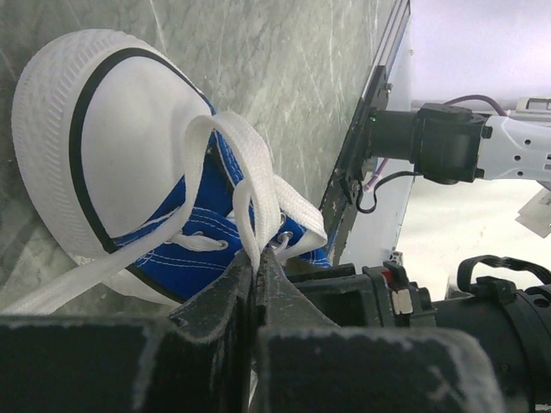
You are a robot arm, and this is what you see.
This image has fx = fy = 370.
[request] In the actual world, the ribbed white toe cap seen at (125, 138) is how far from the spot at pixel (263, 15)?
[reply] Approximately 17.6 cm
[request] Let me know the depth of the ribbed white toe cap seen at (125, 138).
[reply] Approximately 12.4 cm
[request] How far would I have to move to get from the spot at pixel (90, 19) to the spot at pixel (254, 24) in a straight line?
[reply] Approximately 12.5 cm
